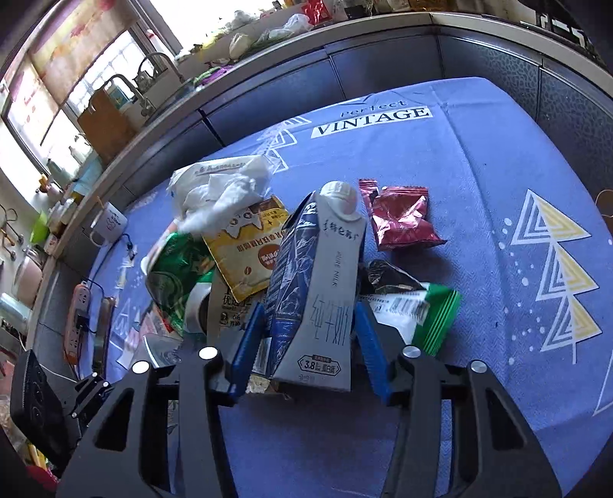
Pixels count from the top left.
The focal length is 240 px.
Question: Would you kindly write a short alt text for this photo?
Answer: A black gripper with blue fingertips reaches toward a carton among assorted packaging on a blue printed tablecloth in a kitchen.

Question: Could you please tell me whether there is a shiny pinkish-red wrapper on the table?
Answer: Yes, there is a shiny pinkish-red wrapper on the table.

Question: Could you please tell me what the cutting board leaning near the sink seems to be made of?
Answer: The cutting board seems to be made of wood.

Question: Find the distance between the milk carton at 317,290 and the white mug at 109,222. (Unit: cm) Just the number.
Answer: 62.6

